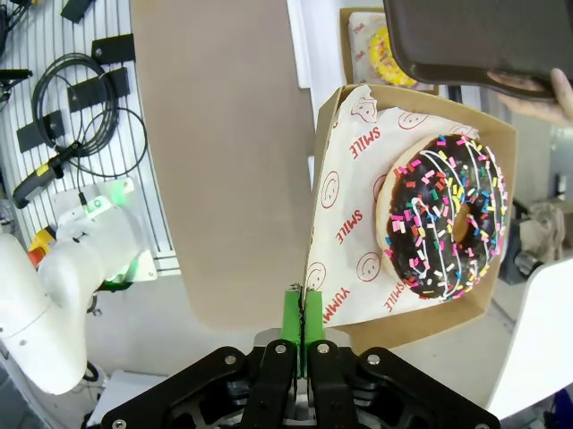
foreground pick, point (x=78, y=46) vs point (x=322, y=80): Point (x=322, y=80)
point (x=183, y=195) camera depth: 49.6 cm
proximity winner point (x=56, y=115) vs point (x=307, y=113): Point (x=307, y=113)
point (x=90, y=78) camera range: 54.3 cm
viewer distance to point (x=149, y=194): 64.3 cm
